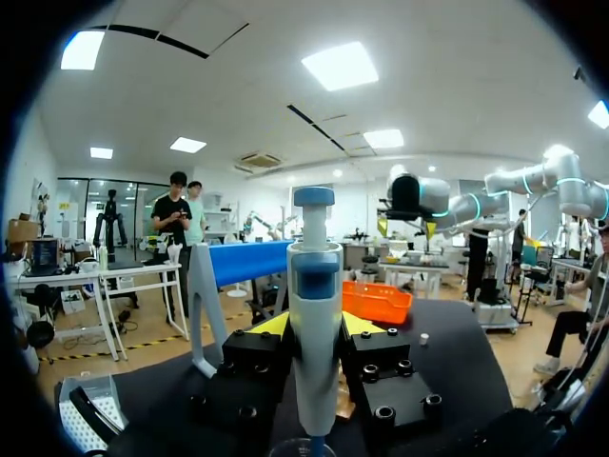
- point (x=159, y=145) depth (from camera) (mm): 2669
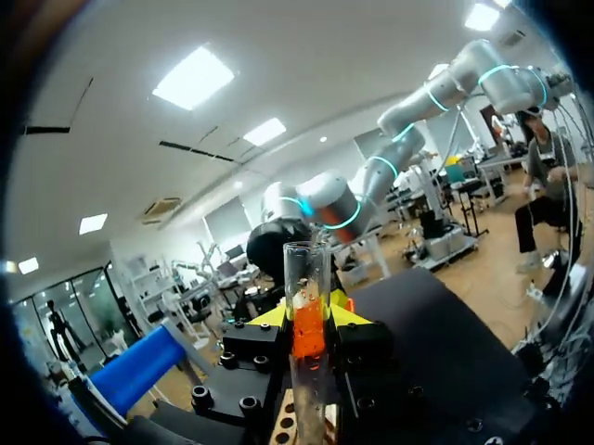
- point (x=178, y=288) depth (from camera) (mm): 4006
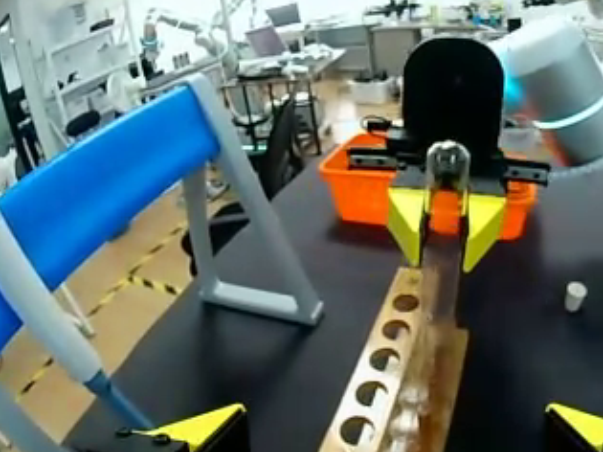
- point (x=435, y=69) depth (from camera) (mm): 243
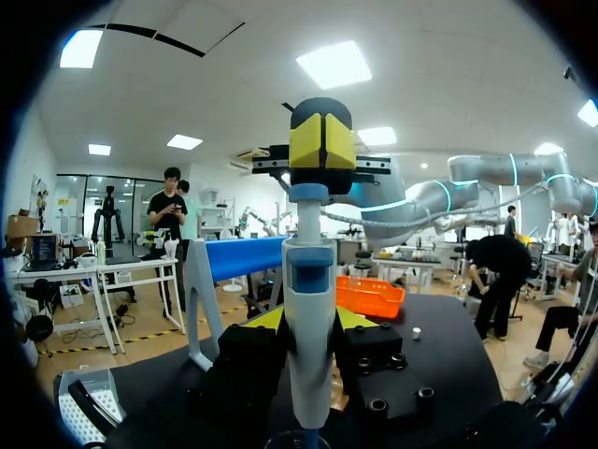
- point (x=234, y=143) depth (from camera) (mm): 3352
